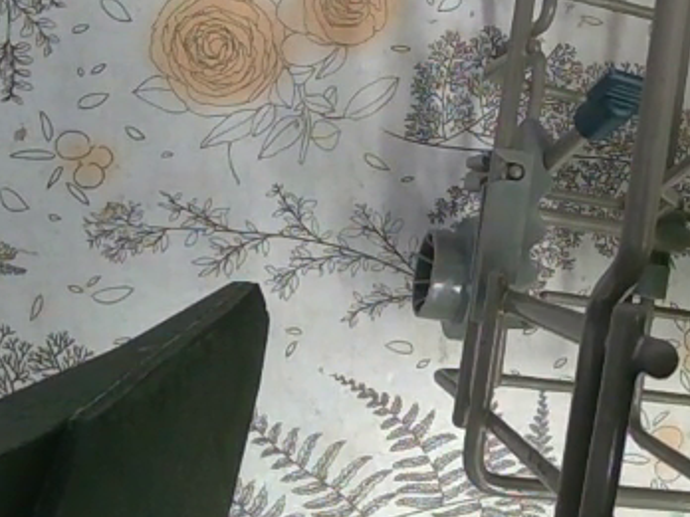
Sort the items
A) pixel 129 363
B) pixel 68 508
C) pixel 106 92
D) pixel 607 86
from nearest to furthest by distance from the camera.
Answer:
pixel 68 508
pixel 129 363
pixel 607 86
pixel 106 92

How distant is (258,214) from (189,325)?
147 mm

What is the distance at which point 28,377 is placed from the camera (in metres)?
0.268

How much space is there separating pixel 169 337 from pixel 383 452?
171 mm

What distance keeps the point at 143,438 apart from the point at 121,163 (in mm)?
175

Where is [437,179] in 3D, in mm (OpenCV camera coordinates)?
(30, -26, 274)

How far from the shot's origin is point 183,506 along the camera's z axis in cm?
11.6

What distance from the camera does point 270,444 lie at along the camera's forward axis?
0.276 metres

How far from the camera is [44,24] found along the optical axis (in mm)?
261

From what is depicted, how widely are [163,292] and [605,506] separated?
0.179 metres

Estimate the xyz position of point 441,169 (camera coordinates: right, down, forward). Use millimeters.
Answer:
(32, -29, 274)

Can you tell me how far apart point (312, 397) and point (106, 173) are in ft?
0.300

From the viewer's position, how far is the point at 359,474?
279 mm

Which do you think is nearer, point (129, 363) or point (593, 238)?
point (129, 363)

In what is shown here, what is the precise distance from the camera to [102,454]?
0.306 ft

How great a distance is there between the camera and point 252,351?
148 mm

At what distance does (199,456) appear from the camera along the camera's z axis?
0.402 feet

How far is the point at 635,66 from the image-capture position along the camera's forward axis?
0.276 metres

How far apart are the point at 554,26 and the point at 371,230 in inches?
3.59

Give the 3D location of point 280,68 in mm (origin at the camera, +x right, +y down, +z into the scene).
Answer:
(-19, -59, 267)

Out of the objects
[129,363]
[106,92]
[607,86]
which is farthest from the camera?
[106,92]

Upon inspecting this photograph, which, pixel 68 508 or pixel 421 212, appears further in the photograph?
pixel 421 212

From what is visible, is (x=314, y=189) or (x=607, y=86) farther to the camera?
(x=314, y=189)
